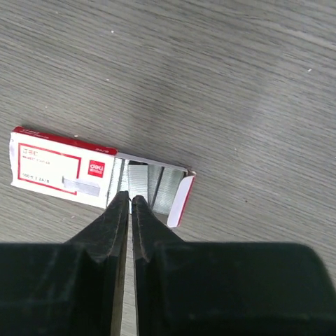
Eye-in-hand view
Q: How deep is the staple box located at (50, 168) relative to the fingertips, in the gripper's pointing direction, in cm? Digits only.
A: 3.0
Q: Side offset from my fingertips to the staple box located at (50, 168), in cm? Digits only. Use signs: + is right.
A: -5.1
